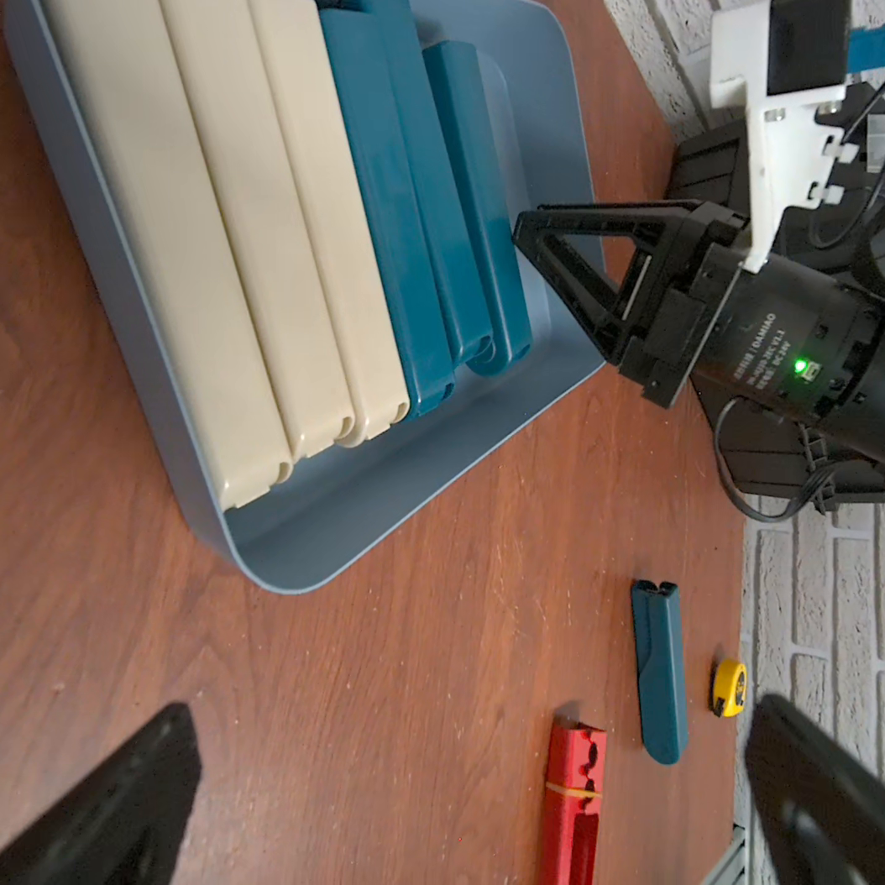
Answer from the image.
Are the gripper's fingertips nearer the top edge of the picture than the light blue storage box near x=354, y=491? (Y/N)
N
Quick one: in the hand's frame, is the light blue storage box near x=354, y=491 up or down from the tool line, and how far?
down: 46 mm
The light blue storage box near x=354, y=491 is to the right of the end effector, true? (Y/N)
N
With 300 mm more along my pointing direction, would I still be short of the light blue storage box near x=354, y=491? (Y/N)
N
